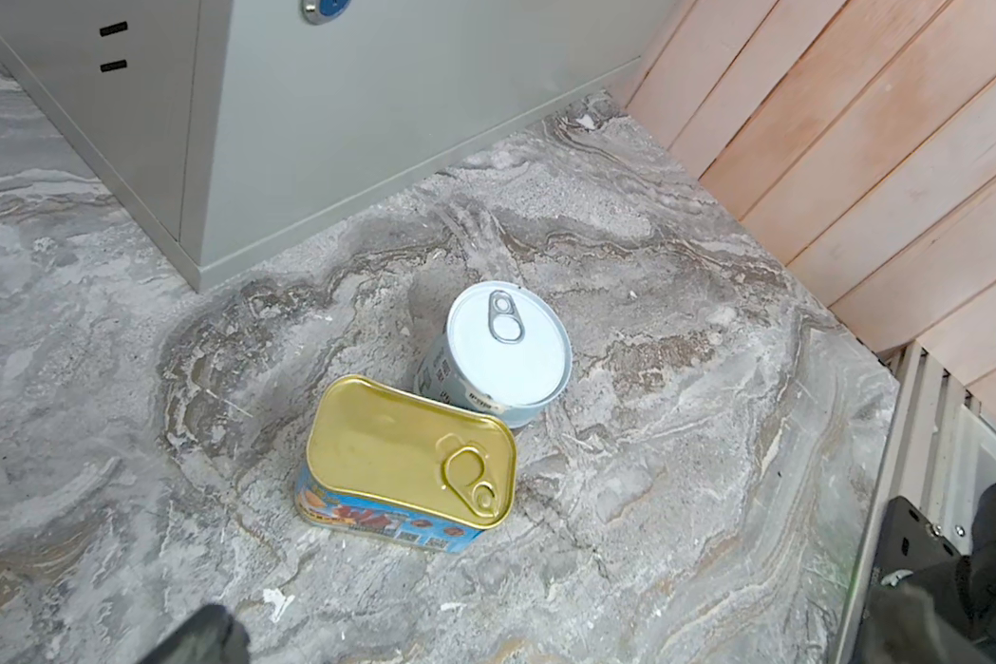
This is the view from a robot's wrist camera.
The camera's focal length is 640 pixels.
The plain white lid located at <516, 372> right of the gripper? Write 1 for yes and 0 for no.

0

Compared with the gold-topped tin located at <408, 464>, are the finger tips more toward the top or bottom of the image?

The finger tips are nearer the bottom of the image than the gold-topped tin located at <408, 464>.

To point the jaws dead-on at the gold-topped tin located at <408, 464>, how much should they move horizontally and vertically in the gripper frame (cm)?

It's 6.4 cm left and 12.6 cm down in the gripper's frame.

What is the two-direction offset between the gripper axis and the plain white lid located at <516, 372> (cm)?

The in-plane displacement from the gripper axis to the plain white lid located at <516, 372> amounts to 1.5 cm left and 11.6 cm down.

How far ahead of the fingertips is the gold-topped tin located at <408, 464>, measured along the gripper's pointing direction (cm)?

17.0 cm ahead.

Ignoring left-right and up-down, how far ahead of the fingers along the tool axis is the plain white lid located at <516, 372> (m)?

Approx. 0.224 m.

